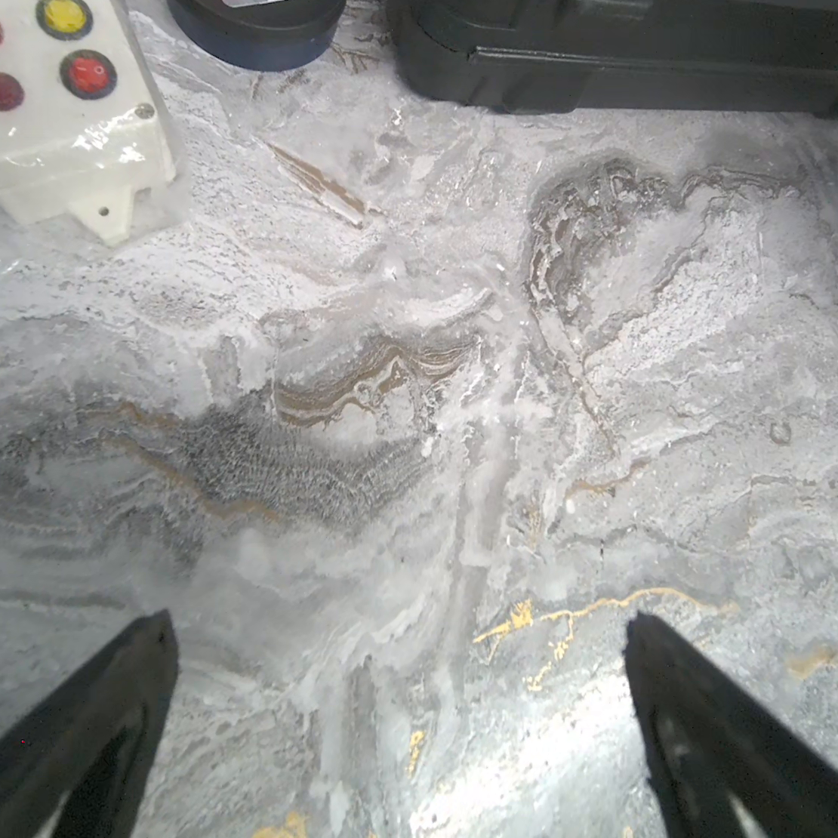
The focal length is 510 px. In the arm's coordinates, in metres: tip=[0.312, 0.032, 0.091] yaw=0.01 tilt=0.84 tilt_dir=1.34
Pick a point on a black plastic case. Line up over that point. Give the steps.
Black plastic case: at (836, 24)
Spot straight below the gripper: (338, 606)
Error right in the image ≈ 0.217 m
Error up in the image ≈ 0.233 m
Image right, in the arm's axes = (cos(yaw), sin(yaw)) = (cos(0.01), sin(0.01)) = (1.000, 0.010)
Image up, in the arm's axes = (-sin(yaw), cos(yaw)) = (-0.010, 1.000)
Move = error right × image right + error up × image up = 0.217 × (1.000, 0.010) + 0.233 × (-0.010, 1.000) = (0.215, 0.235) m
Goal = tip + move = (0.312, 0.032) + (0.215, 0.235) = (0.527, 0.267) m
Length of the move = √(0.215² + 0.235²) = 0.319 m
Lined up before the move (within 0.02 m)? 0.319 ≥ 0.02, so no
